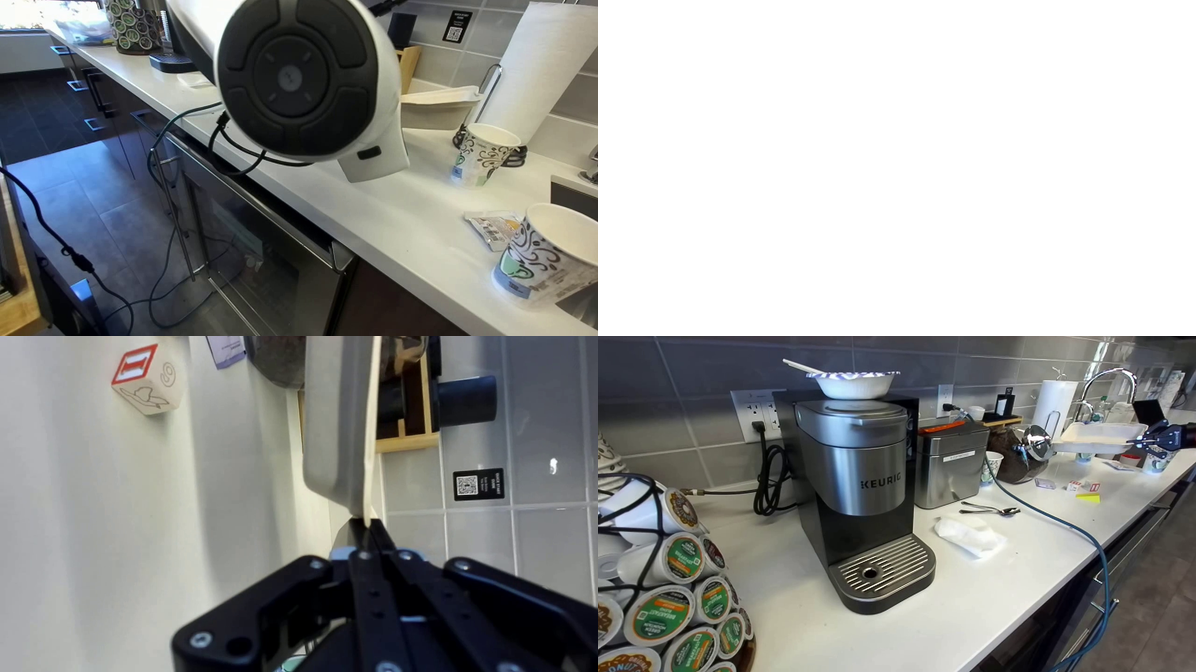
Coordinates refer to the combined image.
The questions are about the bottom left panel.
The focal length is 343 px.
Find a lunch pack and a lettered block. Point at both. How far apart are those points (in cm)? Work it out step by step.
Lunch pack: at (334, 430), depth ~ 16.1 cm
Lettered block: at (147, 381), depth ~ 20.6 cm
Offset in the image plane ~ 11.5 cm
Depth offset = 20.6 - 16.1 = 4.5 cm
Total distance = sqrt(offset in the image plane**2 + depth offset**2) = sqrt(11.5**2 + 4.5**2) = 12.3 cm
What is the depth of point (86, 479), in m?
0.19
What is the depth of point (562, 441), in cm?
55.7
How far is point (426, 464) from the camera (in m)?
0.60
